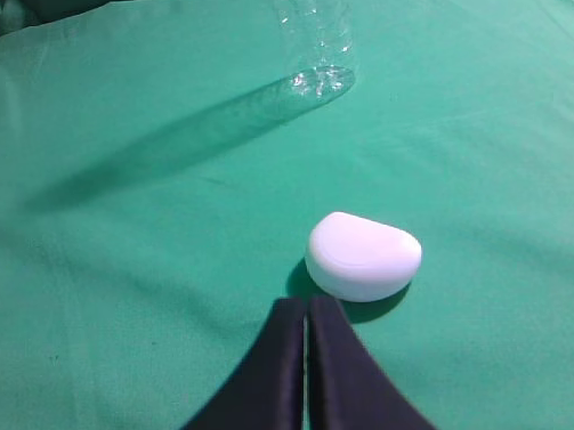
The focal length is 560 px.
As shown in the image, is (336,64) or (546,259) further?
(336,64)

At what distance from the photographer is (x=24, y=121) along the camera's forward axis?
1.627 ft

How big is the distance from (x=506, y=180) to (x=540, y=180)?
0.018 metres

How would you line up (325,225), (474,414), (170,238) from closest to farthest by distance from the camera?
1. (474,414)
2. (325,225)
3. (170,238)

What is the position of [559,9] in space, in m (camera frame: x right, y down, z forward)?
(0.214, -0.161, 0.433)

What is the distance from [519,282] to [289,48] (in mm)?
247

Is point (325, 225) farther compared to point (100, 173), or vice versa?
point (100, 173)

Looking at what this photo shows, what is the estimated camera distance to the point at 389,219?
0.324 metres

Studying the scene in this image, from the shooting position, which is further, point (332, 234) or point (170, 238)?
point (170, 238)

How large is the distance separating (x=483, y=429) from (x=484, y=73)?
0.839ft

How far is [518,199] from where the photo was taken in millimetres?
309

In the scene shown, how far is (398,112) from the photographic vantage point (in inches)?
15.31

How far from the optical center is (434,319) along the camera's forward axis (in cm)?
27.4

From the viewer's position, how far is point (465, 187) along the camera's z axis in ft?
1.064

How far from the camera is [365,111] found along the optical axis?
39.9cm

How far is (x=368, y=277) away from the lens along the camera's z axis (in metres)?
0.268

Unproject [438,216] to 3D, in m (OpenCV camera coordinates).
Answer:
(0.086, 0.001, 0.316)

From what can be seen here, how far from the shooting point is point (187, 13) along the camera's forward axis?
580 millimetres

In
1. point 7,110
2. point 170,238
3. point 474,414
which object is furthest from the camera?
point 7,110

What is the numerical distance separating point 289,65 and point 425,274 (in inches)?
9.03

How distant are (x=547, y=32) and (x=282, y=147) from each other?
218 millimetres

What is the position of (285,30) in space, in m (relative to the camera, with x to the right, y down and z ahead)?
(-0.001, -0.134, 0.404)

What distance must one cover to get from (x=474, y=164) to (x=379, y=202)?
6.1 centimetres
